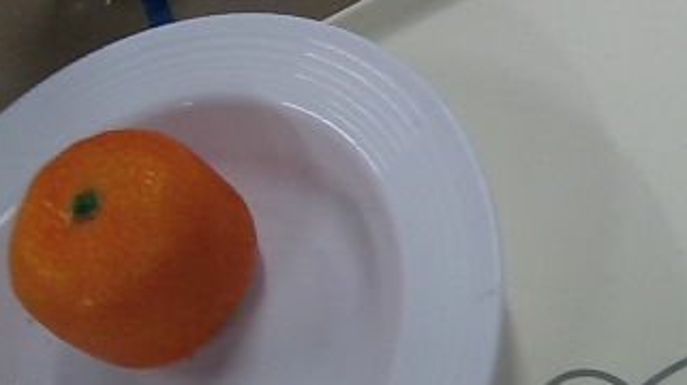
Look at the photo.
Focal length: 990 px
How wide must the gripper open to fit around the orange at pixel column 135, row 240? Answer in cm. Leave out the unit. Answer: 6.9
